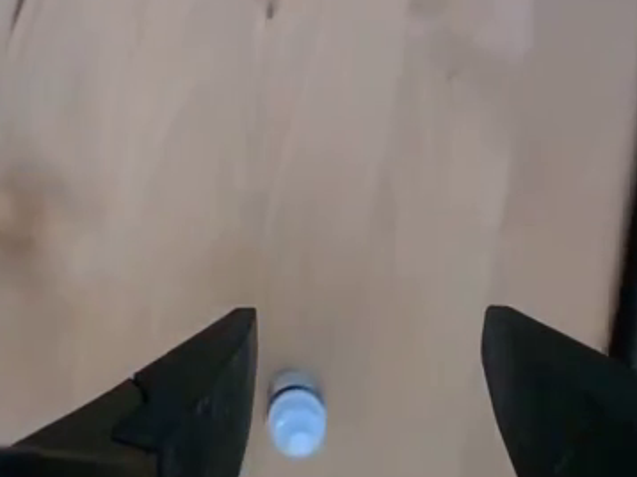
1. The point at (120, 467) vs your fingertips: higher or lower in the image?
Lower.
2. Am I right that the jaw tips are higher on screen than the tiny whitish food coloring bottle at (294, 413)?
Yes.
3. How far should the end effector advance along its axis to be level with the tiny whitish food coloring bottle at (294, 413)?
Approximately 5.7 cm.
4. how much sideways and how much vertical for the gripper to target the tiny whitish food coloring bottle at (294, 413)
1.2 cm left and 6.3 cm down.
